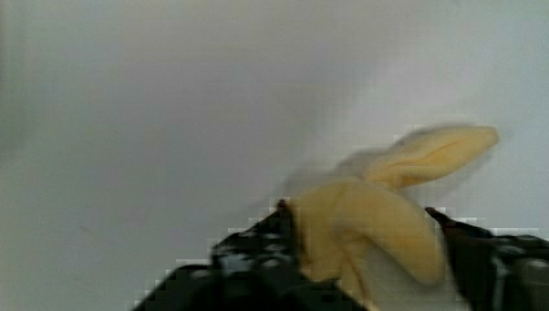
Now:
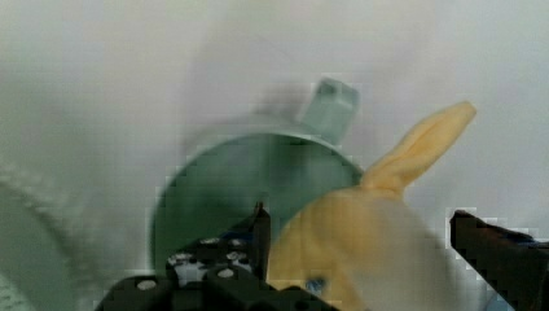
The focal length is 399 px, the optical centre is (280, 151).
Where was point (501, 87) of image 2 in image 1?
out of view
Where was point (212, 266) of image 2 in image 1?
on the gripper
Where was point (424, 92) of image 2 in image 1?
out of view
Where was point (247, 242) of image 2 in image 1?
on the gripper
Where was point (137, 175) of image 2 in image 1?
out of view
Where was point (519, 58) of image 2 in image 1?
out of view
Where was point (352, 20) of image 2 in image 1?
out of view
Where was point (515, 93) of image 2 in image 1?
out of view
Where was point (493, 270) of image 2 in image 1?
on the gripper
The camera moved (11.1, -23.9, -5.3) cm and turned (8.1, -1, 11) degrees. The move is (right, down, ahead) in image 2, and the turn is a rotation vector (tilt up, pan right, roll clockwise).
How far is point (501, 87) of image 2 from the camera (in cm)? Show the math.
In image 1: out of view, so can't triangulate
Depth ≈ 25.8 cm
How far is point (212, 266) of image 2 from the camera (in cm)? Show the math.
In image 1: it moves with the camera, so can't triangulate
Depth ≈ 11.0 cm
